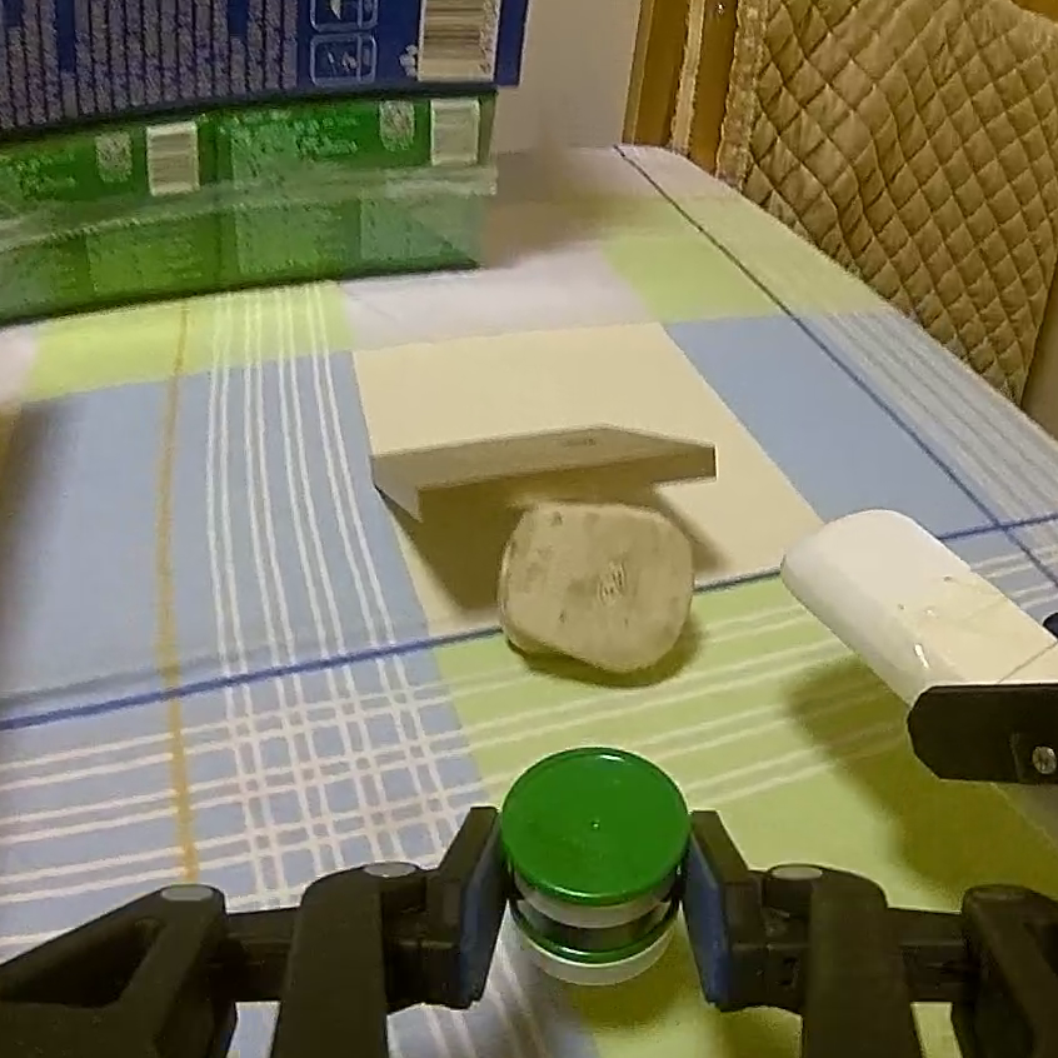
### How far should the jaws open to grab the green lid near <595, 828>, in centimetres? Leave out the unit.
2.8

